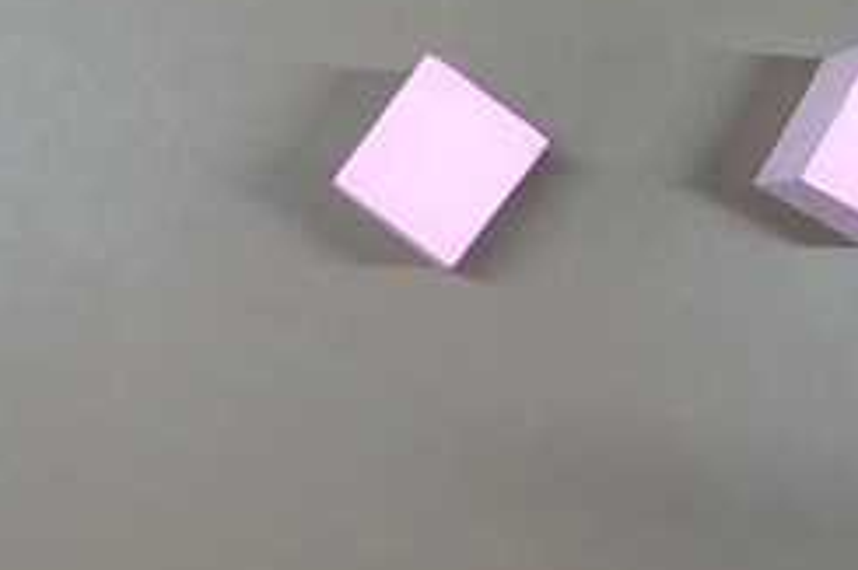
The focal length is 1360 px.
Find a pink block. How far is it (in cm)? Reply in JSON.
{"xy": [446, 155], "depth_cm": 54.0}
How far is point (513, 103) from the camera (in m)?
0.596
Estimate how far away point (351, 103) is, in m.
0.596
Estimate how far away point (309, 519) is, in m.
0.623
